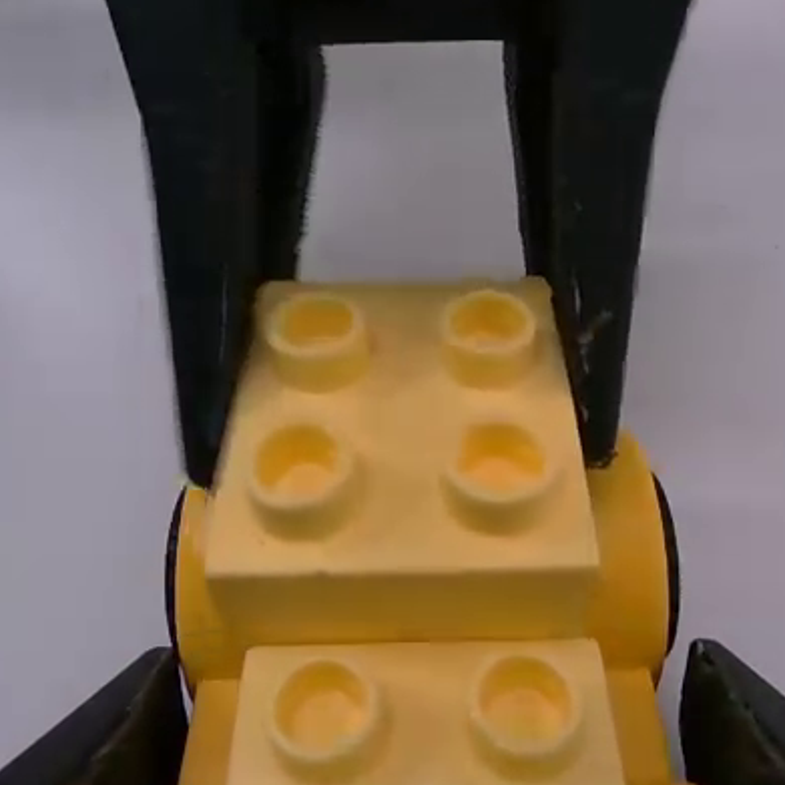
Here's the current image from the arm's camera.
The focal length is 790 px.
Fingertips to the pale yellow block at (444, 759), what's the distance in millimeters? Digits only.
33

